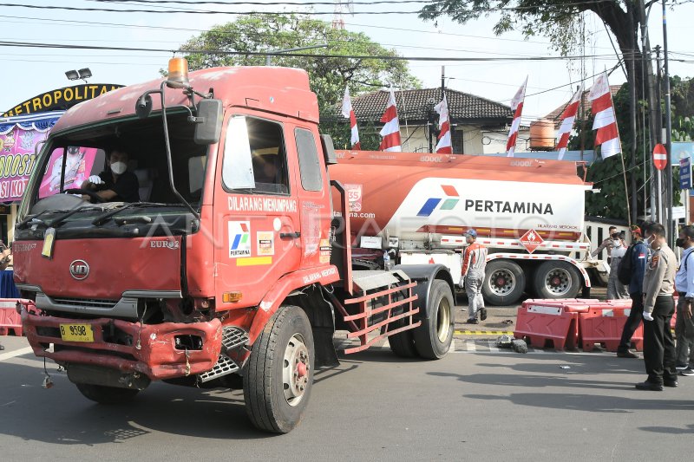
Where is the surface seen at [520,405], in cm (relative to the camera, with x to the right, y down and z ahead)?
(169, 170, 640)

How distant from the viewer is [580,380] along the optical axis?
24.8ft

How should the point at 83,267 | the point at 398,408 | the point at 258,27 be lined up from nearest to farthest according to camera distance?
the point at 83,267 → the point at 398,408 → the point at 258,27

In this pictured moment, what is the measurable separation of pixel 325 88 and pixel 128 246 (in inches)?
1321

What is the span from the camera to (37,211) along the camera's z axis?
17.9ft

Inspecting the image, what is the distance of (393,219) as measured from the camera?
51.8 feet

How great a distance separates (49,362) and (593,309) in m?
7.50

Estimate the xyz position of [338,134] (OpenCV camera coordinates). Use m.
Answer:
(-0.44, -5.09, 34.62)

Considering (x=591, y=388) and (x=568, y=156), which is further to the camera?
(x=568, y=156)

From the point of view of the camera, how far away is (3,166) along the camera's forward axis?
17.9 meters

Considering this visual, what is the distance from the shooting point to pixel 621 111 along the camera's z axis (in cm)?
2231

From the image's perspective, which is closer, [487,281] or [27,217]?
[27,217]

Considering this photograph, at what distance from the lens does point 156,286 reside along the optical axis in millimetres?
4672

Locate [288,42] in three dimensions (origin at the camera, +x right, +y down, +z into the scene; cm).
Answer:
(-369, -1186, 4128)

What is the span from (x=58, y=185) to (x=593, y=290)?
15.0m

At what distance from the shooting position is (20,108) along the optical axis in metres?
18.4

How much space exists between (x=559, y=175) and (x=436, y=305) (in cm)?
884

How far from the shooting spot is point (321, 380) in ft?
24.3

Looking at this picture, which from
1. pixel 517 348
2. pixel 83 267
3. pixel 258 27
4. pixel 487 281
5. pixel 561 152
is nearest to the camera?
pixel 83 267

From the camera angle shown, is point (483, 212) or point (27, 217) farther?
point (483, 212)

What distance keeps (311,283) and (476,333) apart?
613cm

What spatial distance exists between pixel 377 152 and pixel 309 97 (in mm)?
10075

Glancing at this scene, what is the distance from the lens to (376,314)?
718 centimetres
